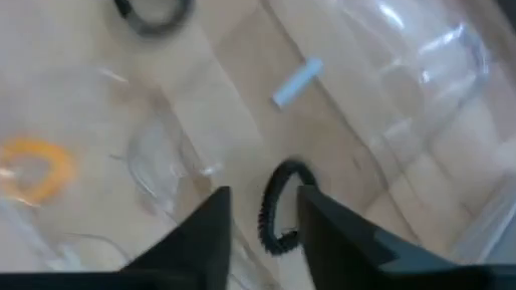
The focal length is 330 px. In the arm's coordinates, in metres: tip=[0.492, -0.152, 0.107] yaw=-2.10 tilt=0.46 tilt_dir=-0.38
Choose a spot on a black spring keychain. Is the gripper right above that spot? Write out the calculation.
Black spring keychain: pixel (277, 245)
Going straight down, the gripper lands at: (267, 194)
Offset right in the image ~ 0.006 m
Offset up in the image ~ -0.034 m
Image right, in the arm's axes = (cos(yaw), sin(yaw)) = (cos(-2.10), sin(-2.10)) = (-0.505, -0.863)
Image up, in the arm's axes = (-sin(yaw), cos(yaw)) = (0.863, -0.505)
Move = offset right * image right + offset up * image up = 0.006 * (-0.505, -0.863) + (-0.034) * (0.863, -0.505) = (-0.032, 0.012) m
Target = tip + move = (0.492, -0.152) + (-0.032, 0.012) = (0.460, -0.140) m
Length of the move = sqrt((-0.032)**2 + 0.012**2) = 0.034 m
Lined up (within 0.02 m)? 0.034 >= 0.02, so no
